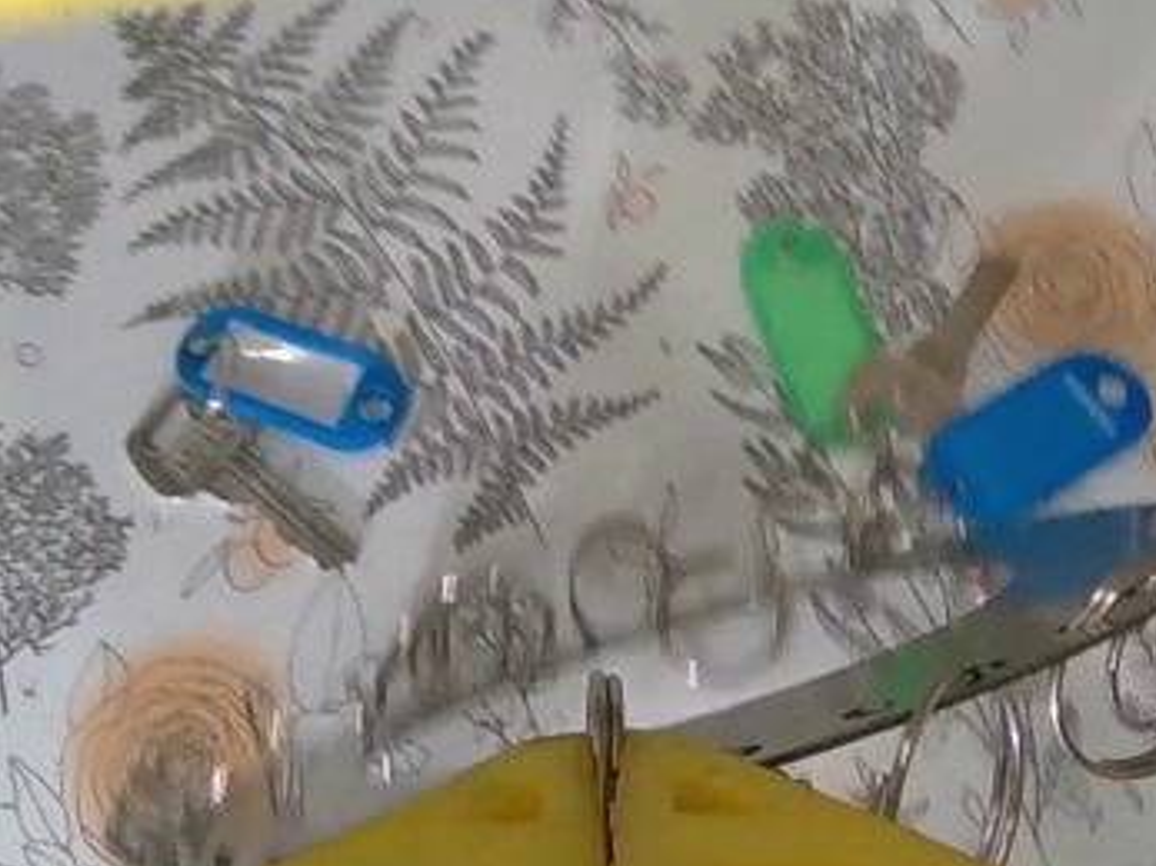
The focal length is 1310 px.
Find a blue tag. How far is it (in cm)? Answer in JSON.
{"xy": [1037, 437], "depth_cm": 24.5}
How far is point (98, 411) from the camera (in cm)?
26.3
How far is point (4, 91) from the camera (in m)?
0.299
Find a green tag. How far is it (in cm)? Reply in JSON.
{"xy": [807, 328], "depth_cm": 26.1}
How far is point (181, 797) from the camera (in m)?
0.230
